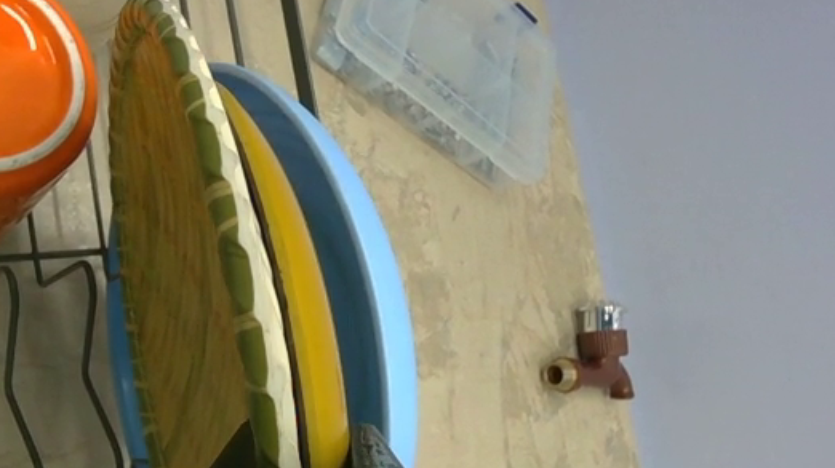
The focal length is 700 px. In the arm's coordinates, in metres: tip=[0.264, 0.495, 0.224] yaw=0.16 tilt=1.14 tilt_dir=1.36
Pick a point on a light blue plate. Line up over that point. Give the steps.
Light blue plate: pixel (365, 289)
Going straight down, the gripper lands at: (17, 449)
Offset right in the image ≈ 0.019 m
Offset up in the image ≈ 0.034 m
Image right, in the arm's axes = (cos(yaw), sin(yaw)) = (cos(0.16), sin(0.16)) = (0.987, 0.159)
Image up, in the arm's axes = (-sin(yaw), cos(yaw)) = (-0.159, 0.987)
Move = offset right × image right + offset up × image up = 0.019 × (0.987, 0.159) + 0.034 × (-0.159, 0.987) = (0.013, 0.037) m
Target = tip + move = (0.264, 0.495) + (0.013, 0.037) = (0.277, 0.532) m
Length of the move = √(0.013² + 0.037²) = 0.039 m
Already lined up (within 0.02 m)? 0.039 ≥ 0.02, so no
